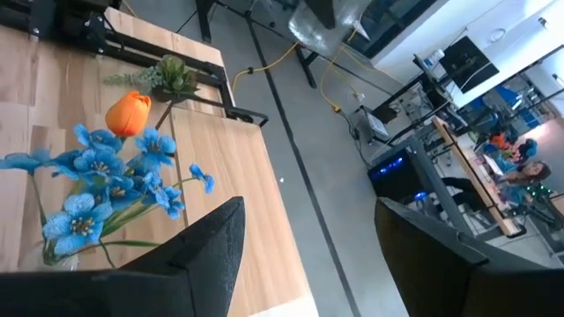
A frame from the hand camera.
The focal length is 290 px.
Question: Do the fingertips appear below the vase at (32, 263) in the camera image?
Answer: No.

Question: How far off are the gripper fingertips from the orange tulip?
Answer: Distance is 0.222 meters.

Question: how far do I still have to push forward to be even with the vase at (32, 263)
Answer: 0.144 meters more.

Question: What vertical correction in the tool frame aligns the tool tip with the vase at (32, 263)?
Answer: Go 0.155 meters down.

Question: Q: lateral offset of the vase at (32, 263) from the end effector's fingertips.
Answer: Maybe 0.283 meters left.

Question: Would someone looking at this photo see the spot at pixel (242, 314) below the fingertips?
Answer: Yes.

